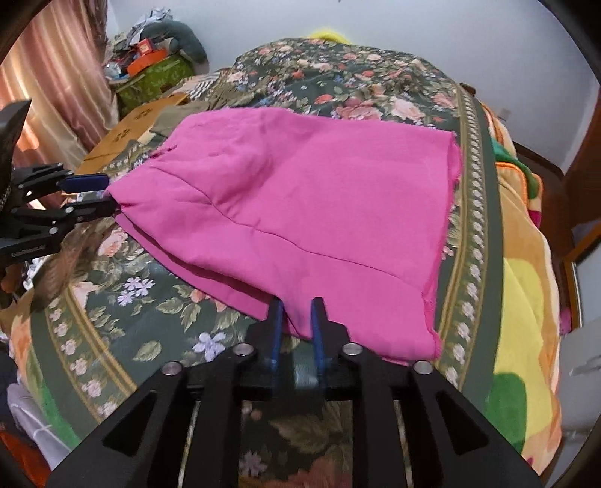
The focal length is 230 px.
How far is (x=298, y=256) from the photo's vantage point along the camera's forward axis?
15.6 centimetres

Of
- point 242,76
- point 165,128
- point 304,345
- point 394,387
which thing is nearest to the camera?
point 394,387

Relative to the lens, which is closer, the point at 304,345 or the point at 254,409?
the point at 254,409

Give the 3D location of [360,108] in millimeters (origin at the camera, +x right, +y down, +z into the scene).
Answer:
(95, -200, 275)

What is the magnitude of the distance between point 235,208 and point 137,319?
0.368ft

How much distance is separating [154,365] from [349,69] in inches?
26.06

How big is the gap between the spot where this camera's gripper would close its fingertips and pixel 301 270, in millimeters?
31

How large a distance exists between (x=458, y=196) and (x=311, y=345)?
0.711 ft

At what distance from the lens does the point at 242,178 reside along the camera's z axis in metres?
0.187

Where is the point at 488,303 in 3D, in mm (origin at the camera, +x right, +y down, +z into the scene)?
(165, 46, 140)

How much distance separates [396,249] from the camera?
15.8cm

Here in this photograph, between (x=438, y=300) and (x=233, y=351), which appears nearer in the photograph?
(x=233, y=351)

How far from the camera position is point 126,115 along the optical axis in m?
1.198

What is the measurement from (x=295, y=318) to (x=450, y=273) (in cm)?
13.1

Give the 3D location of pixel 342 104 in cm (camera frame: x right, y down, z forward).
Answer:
(6.8, -20.3, 27.6)

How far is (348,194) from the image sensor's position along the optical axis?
0.189 m

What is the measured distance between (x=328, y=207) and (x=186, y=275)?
0.118 metres

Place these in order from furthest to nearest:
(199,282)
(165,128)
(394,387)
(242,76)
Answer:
(242,76) → (165,128) → (199,282) → (394,387)

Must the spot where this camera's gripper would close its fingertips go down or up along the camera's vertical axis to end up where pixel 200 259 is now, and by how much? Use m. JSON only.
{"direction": "up", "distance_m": 0.030}

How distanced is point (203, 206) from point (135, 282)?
7.8 centimetres

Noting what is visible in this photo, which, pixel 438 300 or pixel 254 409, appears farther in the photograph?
pixel 438 300

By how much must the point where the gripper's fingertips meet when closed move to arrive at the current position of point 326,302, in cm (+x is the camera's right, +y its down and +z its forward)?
(1.9, -0.4, 0.7)

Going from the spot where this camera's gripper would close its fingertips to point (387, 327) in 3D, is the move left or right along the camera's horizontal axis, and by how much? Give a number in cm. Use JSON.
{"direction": "right", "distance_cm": 5.4}

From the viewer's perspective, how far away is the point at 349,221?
17.3cm

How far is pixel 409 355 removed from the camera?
113mm

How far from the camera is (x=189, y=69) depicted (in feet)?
3.992

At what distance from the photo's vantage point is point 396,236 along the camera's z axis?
0.164m
